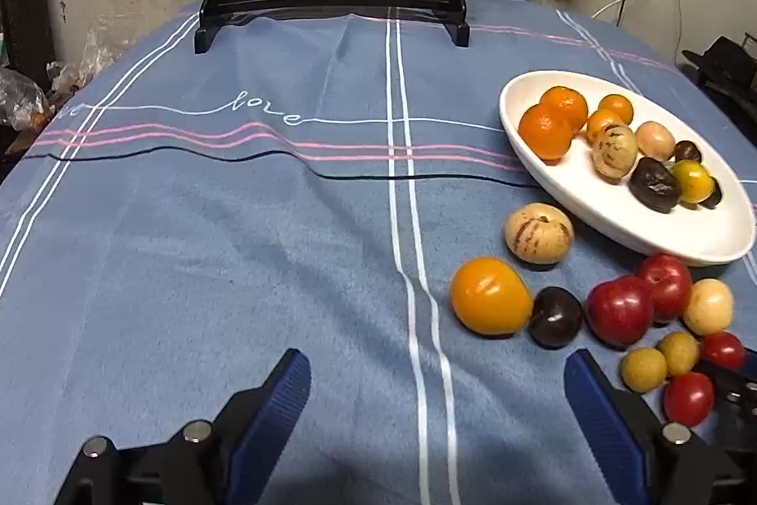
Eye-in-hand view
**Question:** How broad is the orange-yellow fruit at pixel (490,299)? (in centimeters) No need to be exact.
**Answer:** The orange-yellow fruit at pixel (490,299) measures 4 cm across.

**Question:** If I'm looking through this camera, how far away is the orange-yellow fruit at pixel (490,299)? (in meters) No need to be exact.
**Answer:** In this image, the depth of the orange-yellow fruit at pixel (490,299) is roughly 0.18 m.

